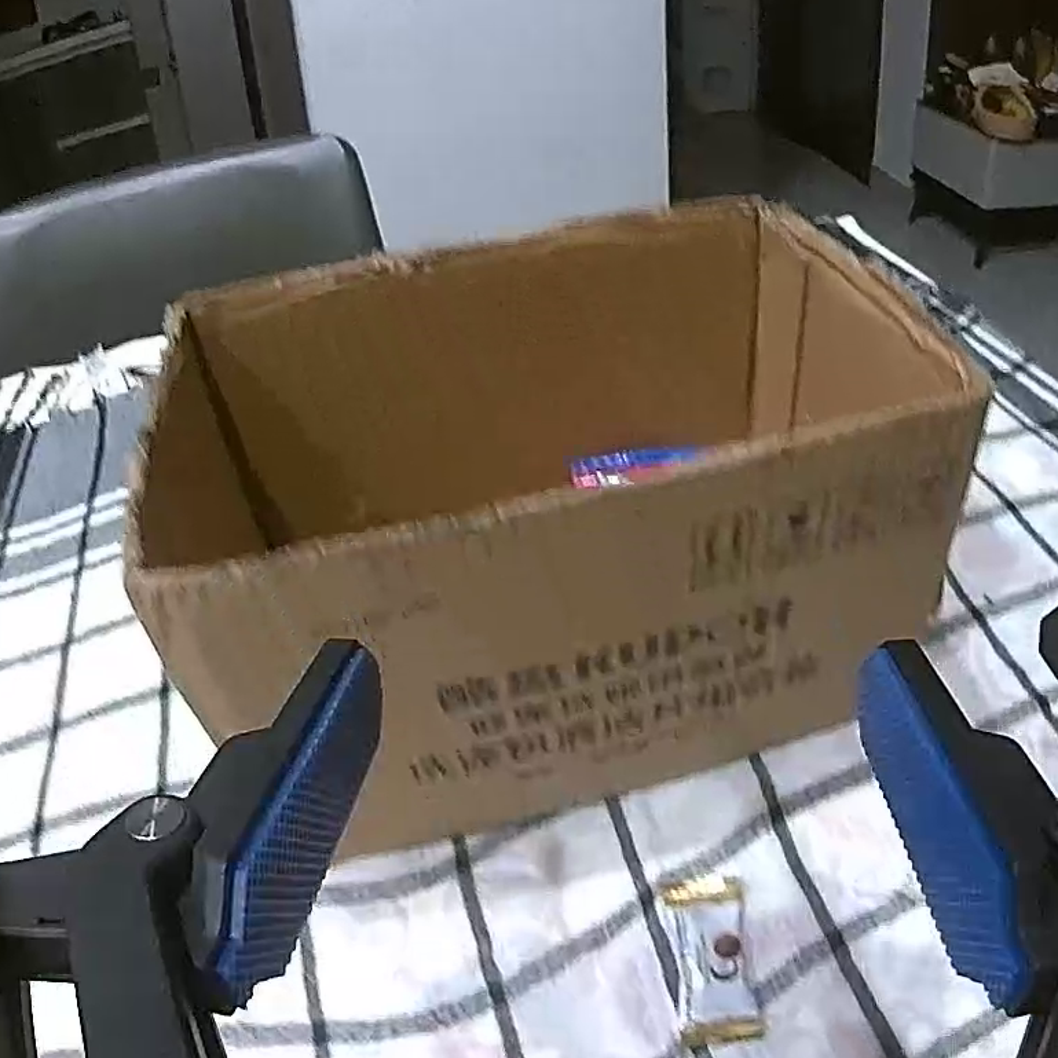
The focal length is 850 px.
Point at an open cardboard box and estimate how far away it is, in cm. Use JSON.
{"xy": [575, 559], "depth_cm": 19.6}
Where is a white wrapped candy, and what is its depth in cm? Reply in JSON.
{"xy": [720, 958], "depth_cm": 22.3}
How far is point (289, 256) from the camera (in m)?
0.615
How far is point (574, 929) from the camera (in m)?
0.241
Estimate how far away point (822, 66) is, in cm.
285.0
